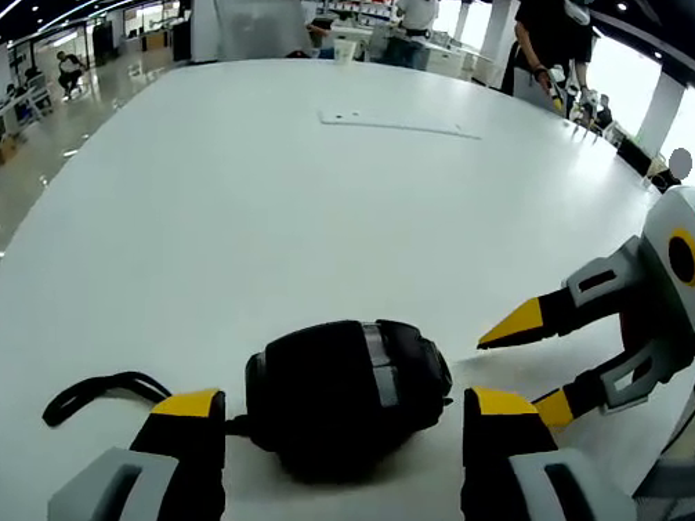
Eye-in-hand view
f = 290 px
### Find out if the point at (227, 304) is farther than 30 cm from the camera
No

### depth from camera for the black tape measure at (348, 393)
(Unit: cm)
It's about 8.8 cm away.

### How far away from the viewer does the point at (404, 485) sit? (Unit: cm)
Roughly 13.4 cm from the viewpoint.

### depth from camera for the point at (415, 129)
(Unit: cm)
I'd estimate 47.1 cm.

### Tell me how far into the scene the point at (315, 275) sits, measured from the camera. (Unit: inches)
It's about 9.1 in away.

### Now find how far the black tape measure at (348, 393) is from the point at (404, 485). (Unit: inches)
Roughly 4.2 in in a straight line.

